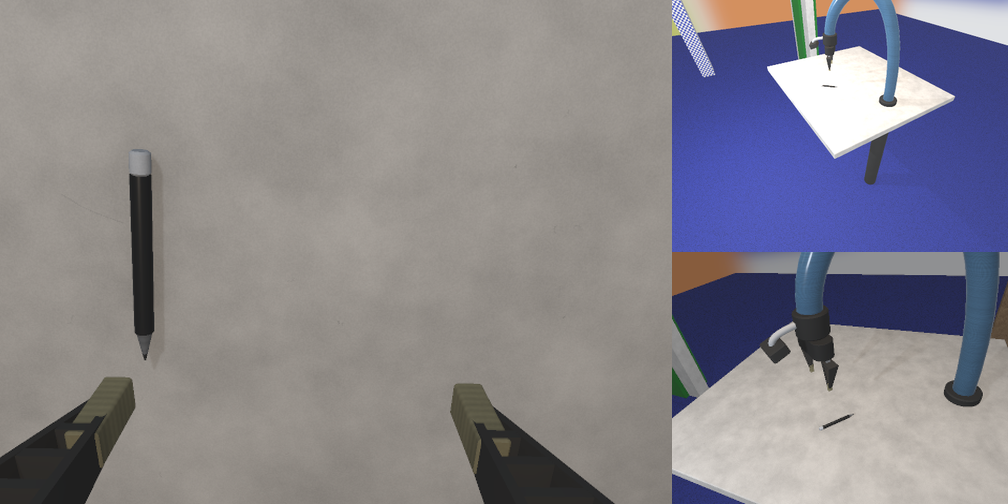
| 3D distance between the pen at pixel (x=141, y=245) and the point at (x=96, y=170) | 4 cm. |
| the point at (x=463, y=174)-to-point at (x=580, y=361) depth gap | 4 cm. |
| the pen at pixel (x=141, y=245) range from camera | 19 cm. |
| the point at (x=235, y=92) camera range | 18 cm. |
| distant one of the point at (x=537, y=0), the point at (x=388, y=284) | The point at (x=388, y=284). |
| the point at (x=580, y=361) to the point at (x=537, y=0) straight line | 16 cm. |
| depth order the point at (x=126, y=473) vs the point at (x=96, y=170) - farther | The point at (x=126, y=473). |
